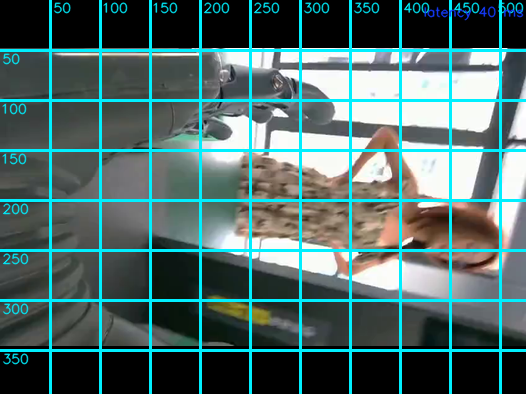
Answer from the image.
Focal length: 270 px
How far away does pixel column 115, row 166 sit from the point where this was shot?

The depth of pixel column 115, row 166 is 33.0 cm.

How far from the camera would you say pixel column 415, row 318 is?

The estimated depth of pixel column 415, row 318 from the camera is 29.5 cm.

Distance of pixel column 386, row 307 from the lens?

From the lens, pixel column 386, row 307 is about 30.3 cm away.

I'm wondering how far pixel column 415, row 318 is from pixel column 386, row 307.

As the crow flies, pixel column 386, row 307 to pixel column 415, row 318 is 3.2 cm.

